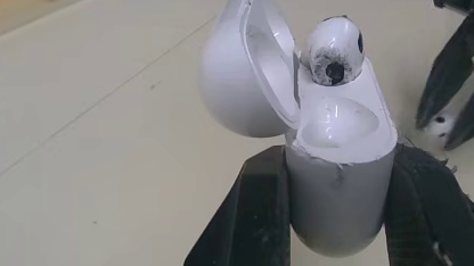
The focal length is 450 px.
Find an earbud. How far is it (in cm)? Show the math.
Pixel: (335, 42)
Opposite edges: (336, 17), (336, 84)
Span in the image = 84 - 17 = 67 px
Real span ≈ 1.4 cm
Distance = focal length × real span / span in the image = 450 × 1.4 / 67 = 9.4 cm
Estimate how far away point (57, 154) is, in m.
0.27
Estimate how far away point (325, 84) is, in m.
0.09
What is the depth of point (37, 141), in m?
0.28
